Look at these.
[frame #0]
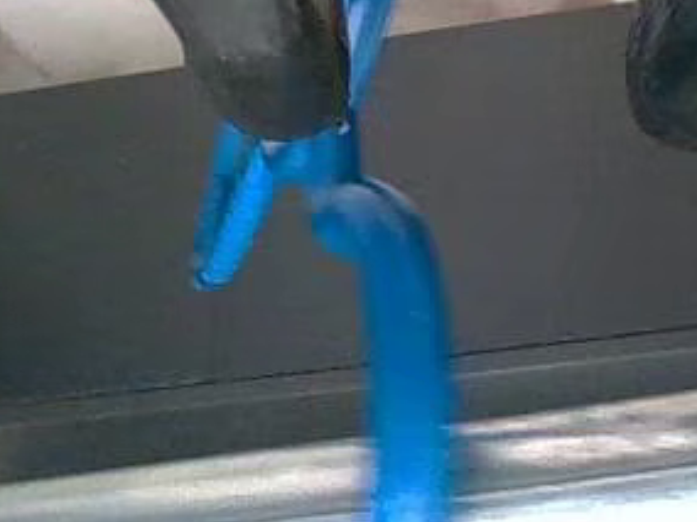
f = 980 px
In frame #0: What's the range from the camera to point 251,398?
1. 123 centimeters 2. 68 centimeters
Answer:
2
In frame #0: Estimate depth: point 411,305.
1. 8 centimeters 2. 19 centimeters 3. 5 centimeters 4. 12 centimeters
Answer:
1
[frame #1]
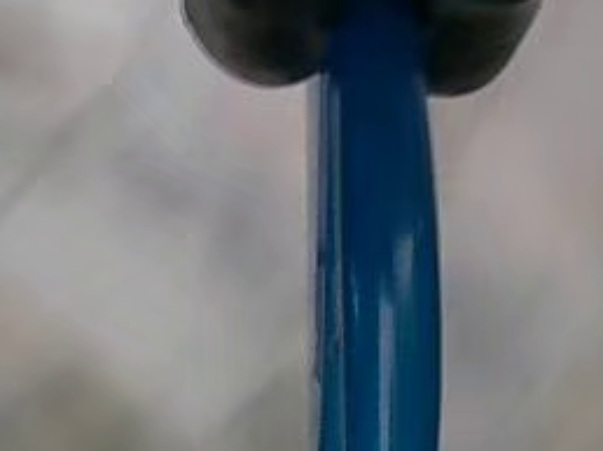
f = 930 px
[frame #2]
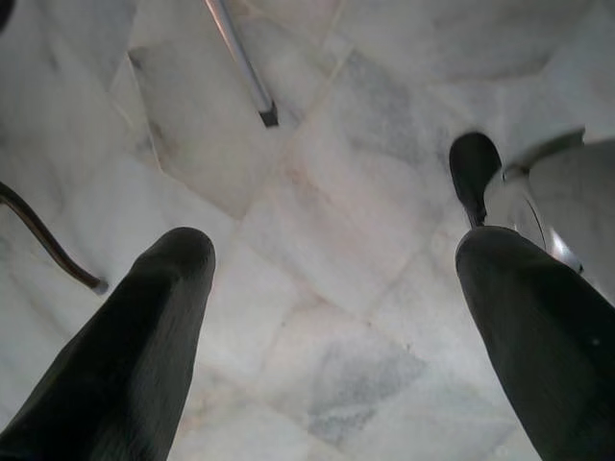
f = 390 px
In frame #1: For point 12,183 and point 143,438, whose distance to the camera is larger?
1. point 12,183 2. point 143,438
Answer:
2
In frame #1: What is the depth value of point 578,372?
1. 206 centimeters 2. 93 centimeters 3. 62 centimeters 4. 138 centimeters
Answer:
2
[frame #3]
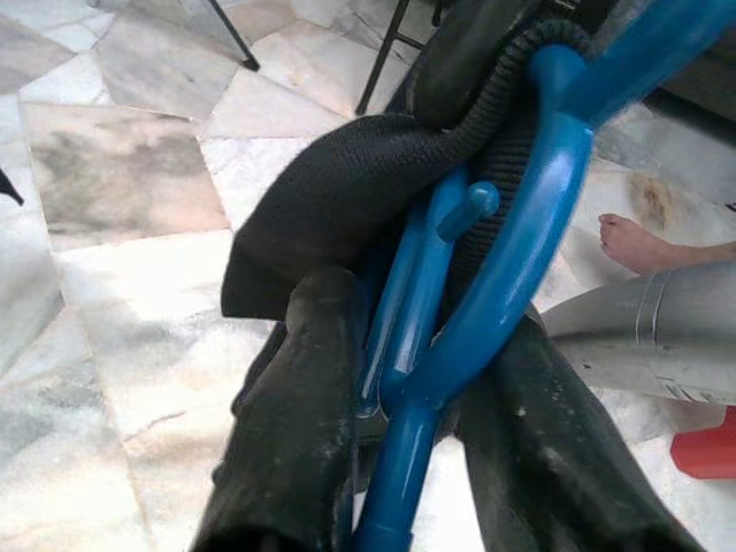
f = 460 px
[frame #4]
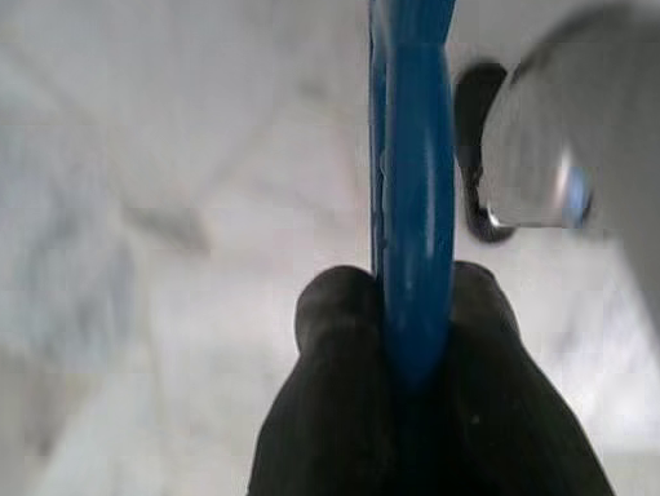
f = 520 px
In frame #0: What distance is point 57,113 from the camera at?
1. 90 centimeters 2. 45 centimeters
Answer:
1
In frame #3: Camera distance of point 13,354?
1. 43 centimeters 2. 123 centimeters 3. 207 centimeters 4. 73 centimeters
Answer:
4
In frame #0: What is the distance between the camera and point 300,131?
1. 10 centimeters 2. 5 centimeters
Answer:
1
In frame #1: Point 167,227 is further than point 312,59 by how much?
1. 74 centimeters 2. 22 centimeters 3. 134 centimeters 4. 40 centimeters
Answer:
1
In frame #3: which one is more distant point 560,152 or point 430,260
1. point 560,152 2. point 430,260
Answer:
2
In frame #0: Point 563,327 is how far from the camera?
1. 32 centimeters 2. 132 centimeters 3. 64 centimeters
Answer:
3
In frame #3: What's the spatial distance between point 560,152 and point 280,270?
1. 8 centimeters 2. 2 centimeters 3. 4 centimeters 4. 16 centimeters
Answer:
1
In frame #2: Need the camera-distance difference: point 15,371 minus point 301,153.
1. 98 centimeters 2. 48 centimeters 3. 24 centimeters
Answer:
3
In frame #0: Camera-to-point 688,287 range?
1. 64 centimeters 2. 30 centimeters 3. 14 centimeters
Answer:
1
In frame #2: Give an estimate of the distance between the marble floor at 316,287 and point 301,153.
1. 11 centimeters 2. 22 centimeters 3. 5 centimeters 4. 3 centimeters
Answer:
2
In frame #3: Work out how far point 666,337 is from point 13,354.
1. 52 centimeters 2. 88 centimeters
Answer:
2
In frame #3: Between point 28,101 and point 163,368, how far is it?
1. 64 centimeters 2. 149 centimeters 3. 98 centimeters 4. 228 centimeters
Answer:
1
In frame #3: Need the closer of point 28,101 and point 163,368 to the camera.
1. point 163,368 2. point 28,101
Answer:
1
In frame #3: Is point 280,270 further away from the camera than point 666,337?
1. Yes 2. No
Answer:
2
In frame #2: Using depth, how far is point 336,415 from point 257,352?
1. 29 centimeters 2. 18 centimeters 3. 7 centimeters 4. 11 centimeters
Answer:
2
